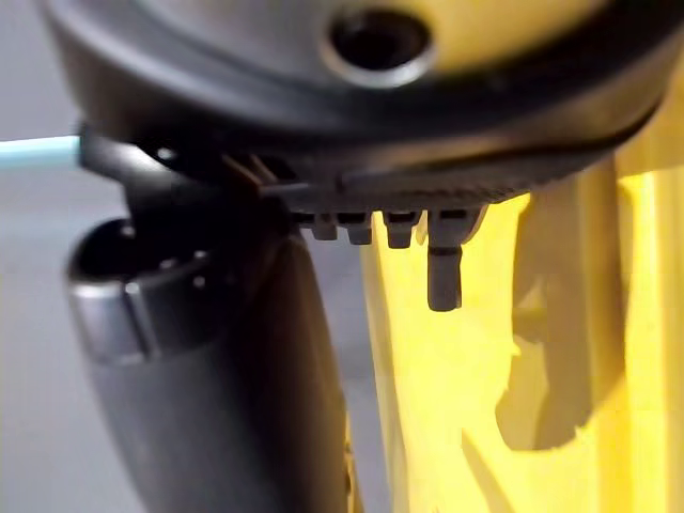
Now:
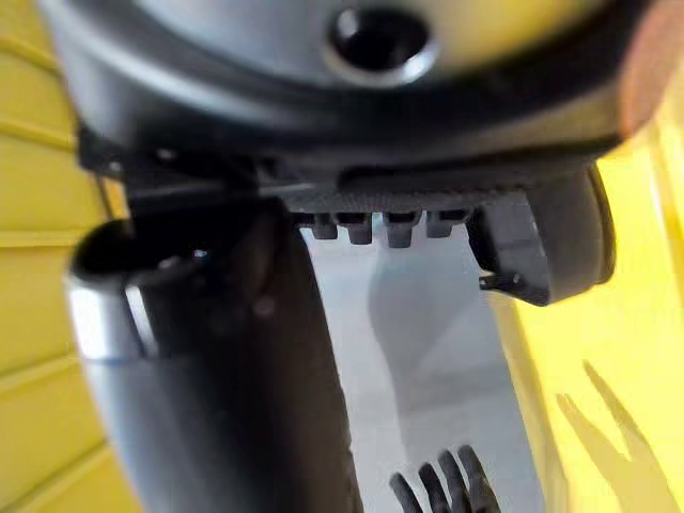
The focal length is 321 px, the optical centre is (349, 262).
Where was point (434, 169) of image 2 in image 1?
on the gripper
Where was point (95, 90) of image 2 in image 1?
moved
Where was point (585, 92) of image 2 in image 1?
on the gripper
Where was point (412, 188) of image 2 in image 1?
on the gripper
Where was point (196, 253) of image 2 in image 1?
on the gripper
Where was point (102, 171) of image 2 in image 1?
on the gripper
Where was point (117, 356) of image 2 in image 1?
moved
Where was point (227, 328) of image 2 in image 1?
on the gripper
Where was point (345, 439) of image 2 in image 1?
on the gripper
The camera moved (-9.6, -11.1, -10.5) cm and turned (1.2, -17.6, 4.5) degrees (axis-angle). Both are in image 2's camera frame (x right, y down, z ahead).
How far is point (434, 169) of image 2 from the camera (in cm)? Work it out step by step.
Match in image 1: it moves with the camera, so can't triangulate
Depth by eye ≈ 6.3 cm
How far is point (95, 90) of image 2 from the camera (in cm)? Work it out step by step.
Match in image 1: it moved, so can't triangulate
Depth by eye ≈ 4.9 cm
